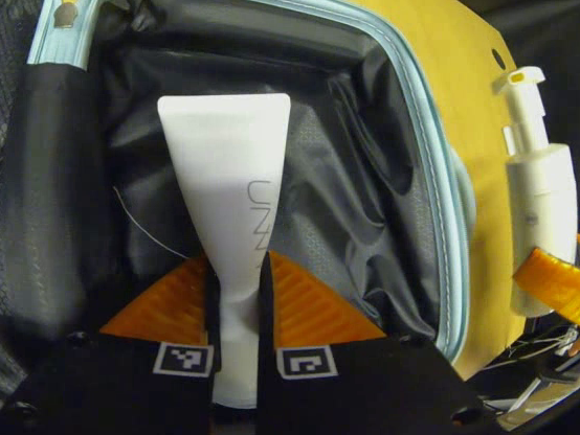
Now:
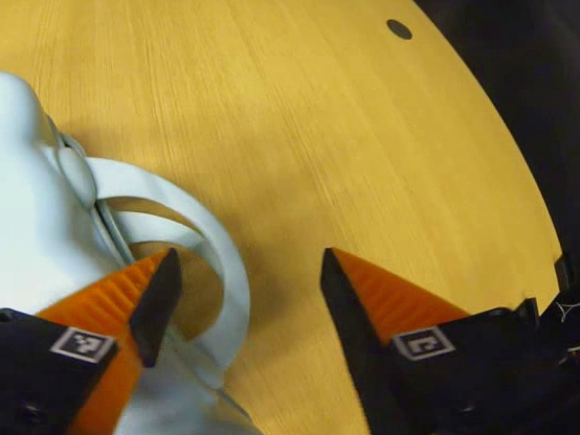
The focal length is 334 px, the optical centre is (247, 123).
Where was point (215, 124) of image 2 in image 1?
hidden
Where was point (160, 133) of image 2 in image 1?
hidden
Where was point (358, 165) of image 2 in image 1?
[478, 142]
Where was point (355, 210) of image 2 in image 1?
[475, 172]
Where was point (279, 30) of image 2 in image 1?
[437, 25]
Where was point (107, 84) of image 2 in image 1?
hidden
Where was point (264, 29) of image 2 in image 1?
[428, 20]
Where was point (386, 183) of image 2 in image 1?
[489, 162]
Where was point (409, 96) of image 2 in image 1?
[501, 109]
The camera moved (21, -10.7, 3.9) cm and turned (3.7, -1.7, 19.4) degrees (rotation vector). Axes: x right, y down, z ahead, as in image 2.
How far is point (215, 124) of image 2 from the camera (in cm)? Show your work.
Same point in image 1: hidden, so can't triangulate
Depth ≈ 32.2 cm
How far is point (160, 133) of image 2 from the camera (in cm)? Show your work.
Same point in image 1: hidden, so can't triangulate
Depth ≈ 30.1 cm
